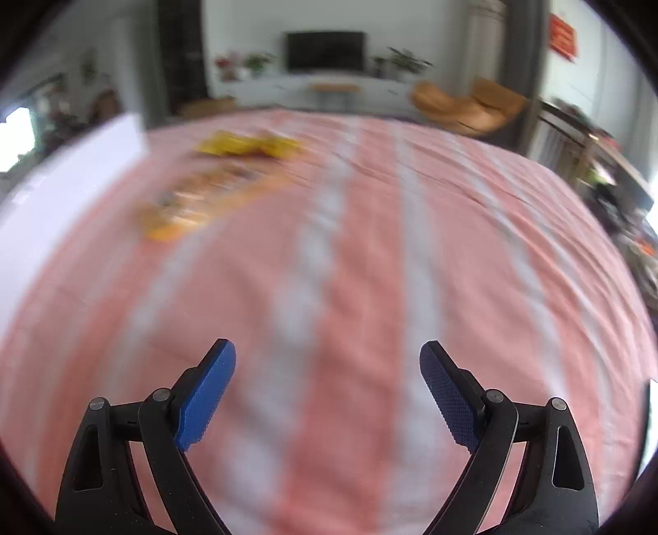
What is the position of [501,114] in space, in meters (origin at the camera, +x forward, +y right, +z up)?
(1.255, 1.289, 1.171)

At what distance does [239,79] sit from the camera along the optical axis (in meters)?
2.177

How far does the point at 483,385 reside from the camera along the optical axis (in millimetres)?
108

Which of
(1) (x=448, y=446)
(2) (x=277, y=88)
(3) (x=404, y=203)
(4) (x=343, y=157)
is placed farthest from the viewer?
(2) (x=277, y=88)

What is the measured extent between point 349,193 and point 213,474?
230mm

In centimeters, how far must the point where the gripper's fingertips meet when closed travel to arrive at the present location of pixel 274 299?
4.2

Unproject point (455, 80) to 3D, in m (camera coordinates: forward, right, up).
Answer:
(1.793, 1.336, 1.981)

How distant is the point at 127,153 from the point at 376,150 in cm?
44.1

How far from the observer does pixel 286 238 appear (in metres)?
0.182

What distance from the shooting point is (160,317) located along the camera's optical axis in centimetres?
13.5

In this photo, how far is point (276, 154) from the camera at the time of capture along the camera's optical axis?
0.893ft

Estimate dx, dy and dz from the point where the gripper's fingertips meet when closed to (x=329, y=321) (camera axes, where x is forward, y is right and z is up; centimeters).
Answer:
(0.8, 0.1, 1.0)

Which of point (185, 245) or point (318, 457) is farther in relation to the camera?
point (185, 245)

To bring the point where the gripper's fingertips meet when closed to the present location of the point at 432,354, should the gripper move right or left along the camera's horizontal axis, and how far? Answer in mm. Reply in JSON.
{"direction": "right", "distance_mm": 43}

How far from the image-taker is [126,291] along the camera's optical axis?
0.148m

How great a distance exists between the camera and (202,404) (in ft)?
0.237

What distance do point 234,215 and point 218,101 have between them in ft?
9.056

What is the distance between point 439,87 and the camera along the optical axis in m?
1.901

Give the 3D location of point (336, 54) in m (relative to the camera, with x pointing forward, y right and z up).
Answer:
(1.904, 0.111, 2.258)

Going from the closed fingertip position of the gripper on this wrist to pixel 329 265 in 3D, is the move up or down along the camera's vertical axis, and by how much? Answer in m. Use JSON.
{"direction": "up", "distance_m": 0.042}

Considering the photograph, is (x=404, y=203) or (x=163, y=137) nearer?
(x=404, y=203)

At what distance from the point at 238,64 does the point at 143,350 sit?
3237 mm

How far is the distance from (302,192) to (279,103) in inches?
107.54

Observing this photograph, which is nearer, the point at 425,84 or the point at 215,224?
the point at 215,224

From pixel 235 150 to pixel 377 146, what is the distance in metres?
0.188

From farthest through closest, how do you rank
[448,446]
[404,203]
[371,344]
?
[404,203] → [371,344] → [448,446]

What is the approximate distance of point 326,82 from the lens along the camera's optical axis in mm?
2026
